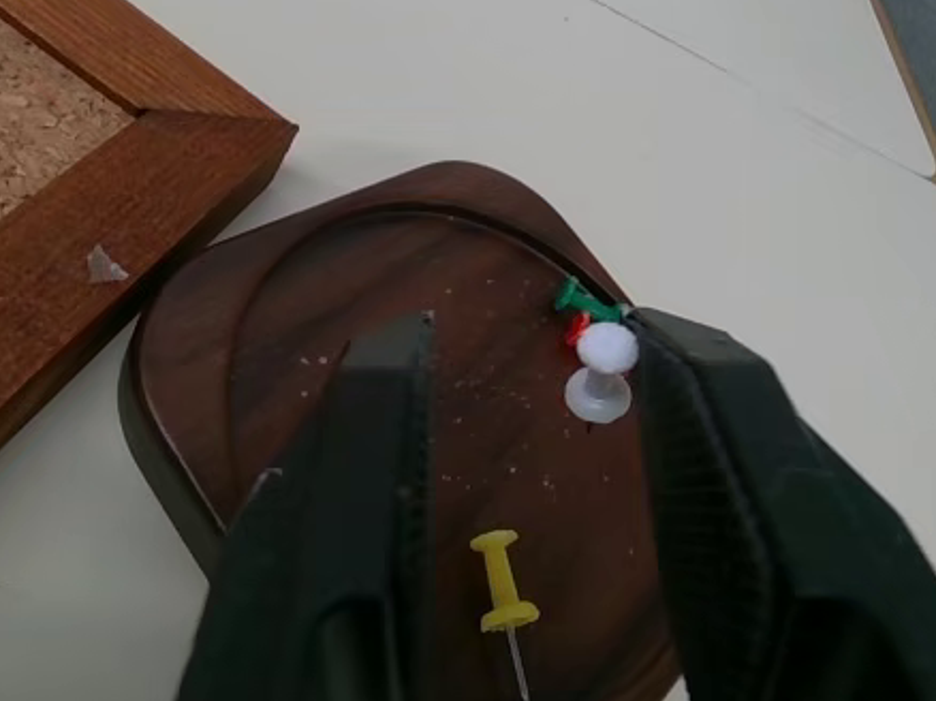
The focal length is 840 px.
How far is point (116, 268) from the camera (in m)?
0.114
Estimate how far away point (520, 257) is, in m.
0.162
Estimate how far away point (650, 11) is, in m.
0.264
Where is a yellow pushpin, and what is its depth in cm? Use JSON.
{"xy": [507, 590], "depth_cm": 11.5}
